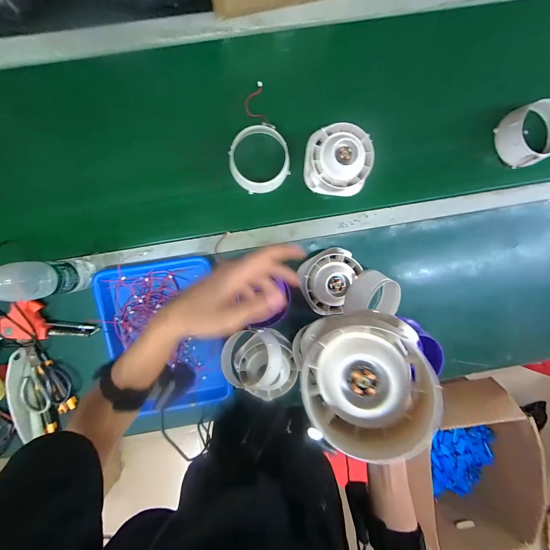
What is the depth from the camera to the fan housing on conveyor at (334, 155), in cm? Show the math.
Edges: (340, 122), (340, 196)
Actual span across the view ≈ 15.8 cm
Span in pixels = 196 - 122 = 74 px
Focal length ≈ 250 px
Depth = focal length × actual span / span in pixels = 250 × 15.8 / 74 = 53.4 cm
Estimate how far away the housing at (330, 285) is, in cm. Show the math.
Edges: (330, 247), (330, 315)
Actual span across the view ≈ 14.9 cm
Span in pixels = 315 - 247 = 68 px
Depth = focal length × actual span / span in pixels = 250 × 14.9 / 68 = 54.8 cm
